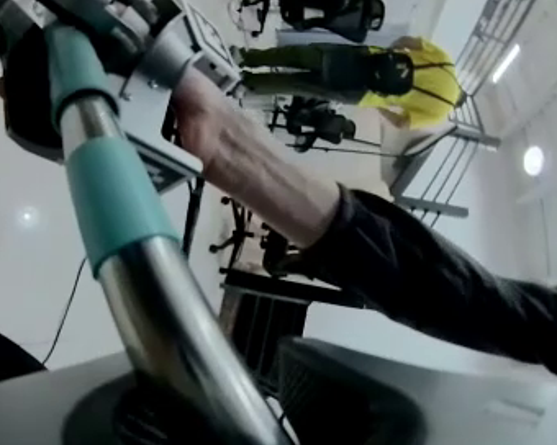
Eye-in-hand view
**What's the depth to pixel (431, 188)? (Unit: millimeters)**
3706 mm.

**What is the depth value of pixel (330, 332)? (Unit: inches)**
118.9 in.

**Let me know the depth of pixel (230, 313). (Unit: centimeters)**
225.1 cm.

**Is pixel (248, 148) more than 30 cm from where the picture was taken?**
No.

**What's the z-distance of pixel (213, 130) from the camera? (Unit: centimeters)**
18.6 cm.

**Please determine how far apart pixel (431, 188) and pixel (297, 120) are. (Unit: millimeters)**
2449 mm.

